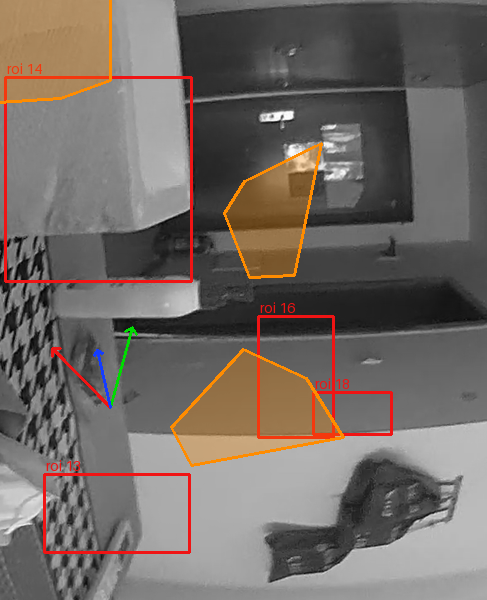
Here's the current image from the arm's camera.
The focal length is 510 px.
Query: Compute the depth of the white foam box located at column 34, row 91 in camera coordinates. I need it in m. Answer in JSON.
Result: {"answer_m": 0.22}
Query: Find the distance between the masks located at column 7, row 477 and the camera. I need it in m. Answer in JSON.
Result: {"answer_m": 0.32}
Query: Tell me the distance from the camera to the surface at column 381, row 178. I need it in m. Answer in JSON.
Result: {"answer_m": 3.84}
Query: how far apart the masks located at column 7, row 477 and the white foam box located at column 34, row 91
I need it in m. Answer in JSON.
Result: {"answer_m": 0.26}
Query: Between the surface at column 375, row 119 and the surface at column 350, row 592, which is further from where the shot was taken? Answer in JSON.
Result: {"answer": "surface at column 375, row 119"}
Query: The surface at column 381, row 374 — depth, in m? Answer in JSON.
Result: {"answer_m": 1.91}
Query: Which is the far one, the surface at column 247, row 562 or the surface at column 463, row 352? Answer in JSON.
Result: {"answer": "surface at column 463, row 352"}
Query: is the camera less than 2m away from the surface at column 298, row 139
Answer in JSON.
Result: {"answer": false}
